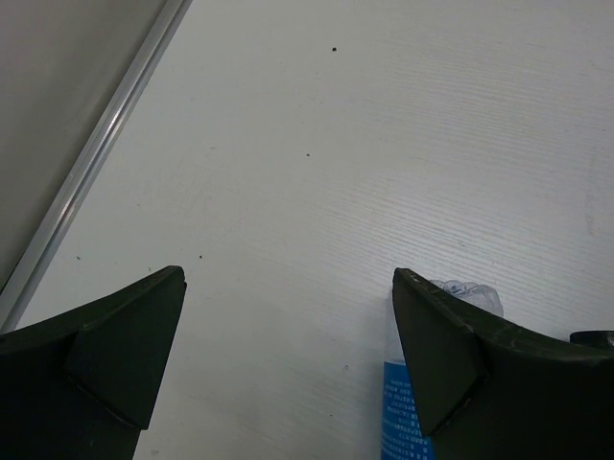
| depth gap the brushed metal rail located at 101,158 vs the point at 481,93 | 53 millimetres |
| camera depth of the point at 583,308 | 233 millimetres |
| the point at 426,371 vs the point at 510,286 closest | the point at 426,371 |
